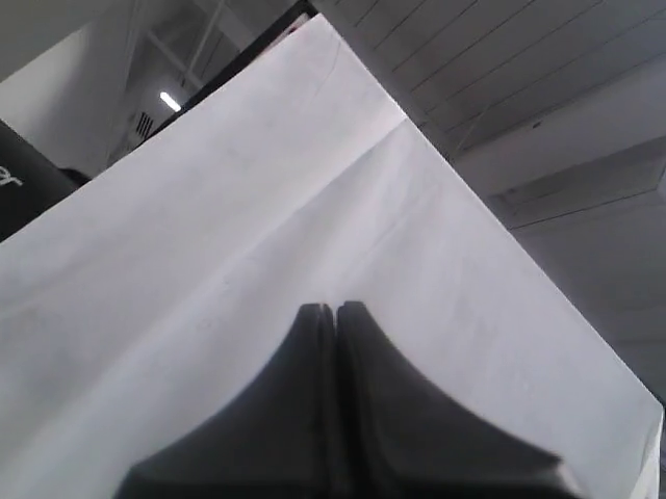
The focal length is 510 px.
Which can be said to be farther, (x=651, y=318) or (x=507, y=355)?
(x=651, y=318)

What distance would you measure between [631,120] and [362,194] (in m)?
2.229

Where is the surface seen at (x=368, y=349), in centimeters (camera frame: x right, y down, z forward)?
(0.7, 2.2, 9.1)

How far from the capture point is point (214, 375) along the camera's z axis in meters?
0.625

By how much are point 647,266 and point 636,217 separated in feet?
1.233

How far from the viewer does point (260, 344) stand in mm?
625

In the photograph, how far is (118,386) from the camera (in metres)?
0.592

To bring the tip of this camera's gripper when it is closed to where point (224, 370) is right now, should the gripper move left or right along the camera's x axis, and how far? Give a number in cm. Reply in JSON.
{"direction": "left", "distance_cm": 13.2}

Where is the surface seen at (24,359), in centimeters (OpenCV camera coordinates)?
(-33.4, 14.5, 56.3)

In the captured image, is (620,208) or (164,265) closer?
(164,265)

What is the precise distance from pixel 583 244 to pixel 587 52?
1.150 meters

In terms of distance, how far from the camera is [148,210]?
62.9 centimetres

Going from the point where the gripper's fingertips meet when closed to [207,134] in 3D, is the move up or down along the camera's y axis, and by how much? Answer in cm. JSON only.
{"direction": "up", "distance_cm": 14.8}

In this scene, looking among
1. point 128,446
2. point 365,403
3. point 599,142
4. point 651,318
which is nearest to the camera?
point 365,403

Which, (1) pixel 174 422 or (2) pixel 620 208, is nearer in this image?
(1) pixel 174 422

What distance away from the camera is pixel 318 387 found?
81 millimetres

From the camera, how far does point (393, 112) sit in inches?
26.92

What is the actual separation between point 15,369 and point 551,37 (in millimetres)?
2706

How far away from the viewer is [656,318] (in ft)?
10.298

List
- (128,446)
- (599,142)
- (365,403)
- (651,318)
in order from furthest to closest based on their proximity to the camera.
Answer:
(651,318) > (599,142) > (128,446) > (365,403)

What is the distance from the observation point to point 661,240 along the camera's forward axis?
2.671 metres

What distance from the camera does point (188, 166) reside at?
644 mm

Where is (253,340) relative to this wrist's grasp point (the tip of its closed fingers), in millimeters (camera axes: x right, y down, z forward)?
(-97, 108, 508)

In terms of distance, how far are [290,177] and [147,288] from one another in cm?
22.6

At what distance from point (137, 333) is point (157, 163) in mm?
205

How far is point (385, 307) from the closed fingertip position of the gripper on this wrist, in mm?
511

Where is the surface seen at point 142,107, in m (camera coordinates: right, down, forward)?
(-1.787, -1.124, 4.872)
